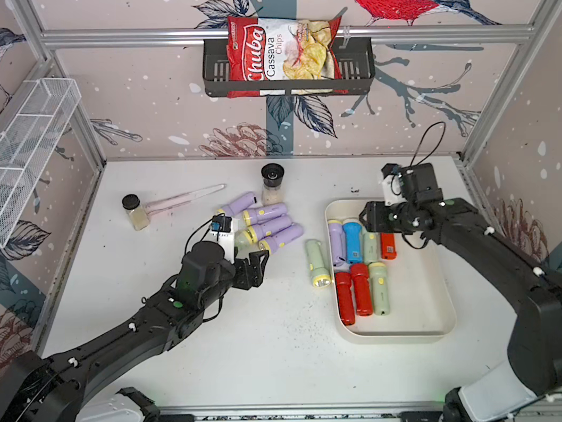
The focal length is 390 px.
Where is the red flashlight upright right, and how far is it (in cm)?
(343, 281), 91.8 cm
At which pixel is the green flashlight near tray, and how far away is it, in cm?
(318, 262), 96.5 cm
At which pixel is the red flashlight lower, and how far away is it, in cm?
(360, 271), 94.4 cm
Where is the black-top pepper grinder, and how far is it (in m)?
(272, 173), 1.038 m
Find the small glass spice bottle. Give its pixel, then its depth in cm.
(131, 203), 99.7 cm
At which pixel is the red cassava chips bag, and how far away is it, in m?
(258, 48), 0.886 m
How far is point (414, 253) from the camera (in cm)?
100.6
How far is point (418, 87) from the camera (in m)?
1.095
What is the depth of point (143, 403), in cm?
65.9
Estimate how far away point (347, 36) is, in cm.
91.8
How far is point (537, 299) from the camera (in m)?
0.456
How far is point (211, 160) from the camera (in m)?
1.263
